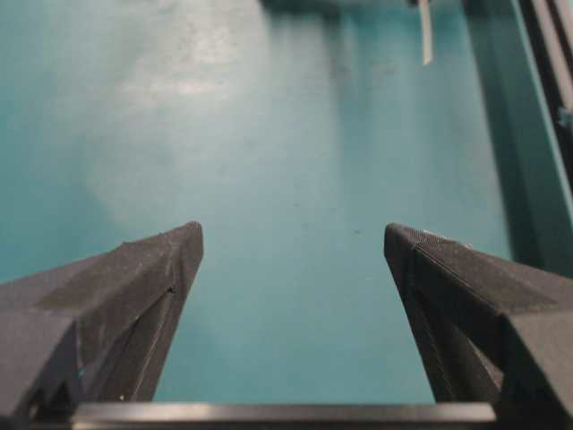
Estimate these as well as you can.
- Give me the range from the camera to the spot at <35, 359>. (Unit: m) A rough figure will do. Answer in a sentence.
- Along the camera's viewing axis, the spot at <35, 359> is 0.09 m out.
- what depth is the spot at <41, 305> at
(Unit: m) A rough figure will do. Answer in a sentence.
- The spot at <41, 305> appears at a camera distance of 0.09 m.
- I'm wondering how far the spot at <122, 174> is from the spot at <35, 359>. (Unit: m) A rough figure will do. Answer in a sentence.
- As the crow flies, the spot at <35, 359> to the spot at <122, 174> is 0.24 m.
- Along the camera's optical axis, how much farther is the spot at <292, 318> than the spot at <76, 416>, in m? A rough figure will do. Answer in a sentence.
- How much farther the spot at <292, 318> is than the spot at <76, 416> from the camera: 0.18 m.
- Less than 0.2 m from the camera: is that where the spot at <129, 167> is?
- no
